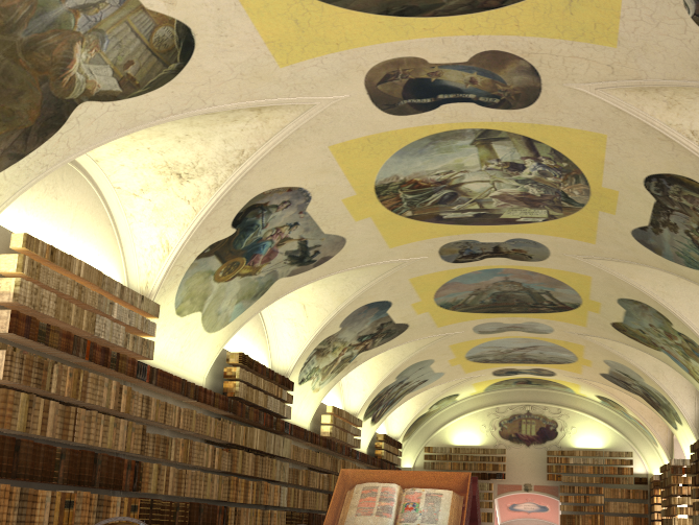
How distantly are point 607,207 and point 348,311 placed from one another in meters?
7.88

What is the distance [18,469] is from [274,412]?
10.2m

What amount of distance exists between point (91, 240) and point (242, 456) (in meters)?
6.41

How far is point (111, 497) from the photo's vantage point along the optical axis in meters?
13.3

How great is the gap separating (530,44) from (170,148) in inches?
217

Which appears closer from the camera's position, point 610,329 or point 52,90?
point 52,90

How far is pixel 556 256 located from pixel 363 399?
1158 cm

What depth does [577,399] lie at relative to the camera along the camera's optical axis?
125 feet

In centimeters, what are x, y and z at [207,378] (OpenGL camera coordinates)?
(-288, -235, -1873)

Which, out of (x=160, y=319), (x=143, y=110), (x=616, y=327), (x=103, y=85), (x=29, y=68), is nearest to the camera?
(x=29, y=68)

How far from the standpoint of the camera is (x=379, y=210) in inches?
687

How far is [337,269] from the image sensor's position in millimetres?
19686

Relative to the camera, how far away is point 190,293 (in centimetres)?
1636

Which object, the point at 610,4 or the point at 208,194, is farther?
the point at 208,194

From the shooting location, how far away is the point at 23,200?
12.6 metres

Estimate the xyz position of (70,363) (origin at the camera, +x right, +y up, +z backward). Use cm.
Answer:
(-408, -149, -1362)

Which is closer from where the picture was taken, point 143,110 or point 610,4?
point 610,4

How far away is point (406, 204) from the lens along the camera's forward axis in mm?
17386

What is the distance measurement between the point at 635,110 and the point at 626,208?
3788 millimetres

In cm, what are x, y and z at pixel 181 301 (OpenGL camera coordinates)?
(-294, -68, -1624)

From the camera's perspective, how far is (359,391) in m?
29.9

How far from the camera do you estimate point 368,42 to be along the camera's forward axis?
39.2ft

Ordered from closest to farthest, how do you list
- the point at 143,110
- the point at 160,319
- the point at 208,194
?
the point at 143,110 → the point at 208,194 → the point at 160,319
